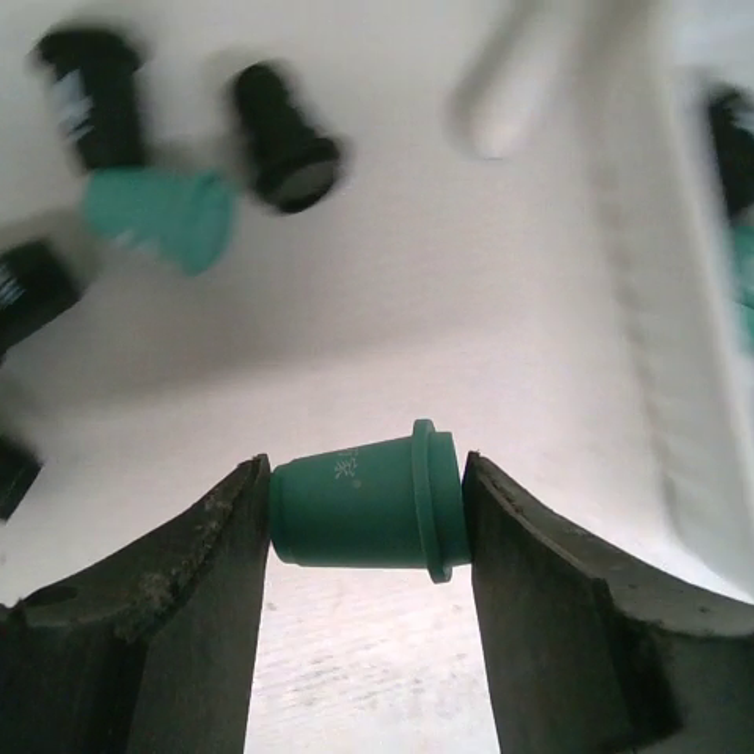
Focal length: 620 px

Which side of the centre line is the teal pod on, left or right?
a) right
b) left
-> b
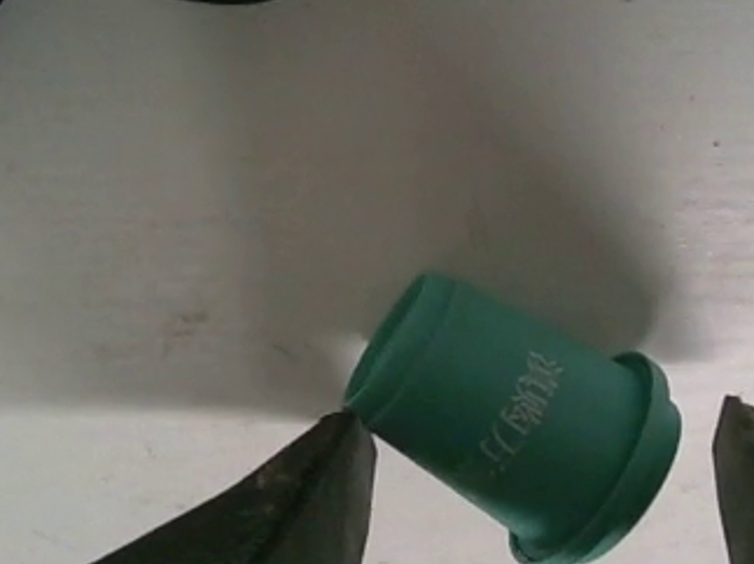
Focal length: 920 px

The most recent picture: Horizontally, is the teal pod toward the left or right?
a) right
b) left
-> a
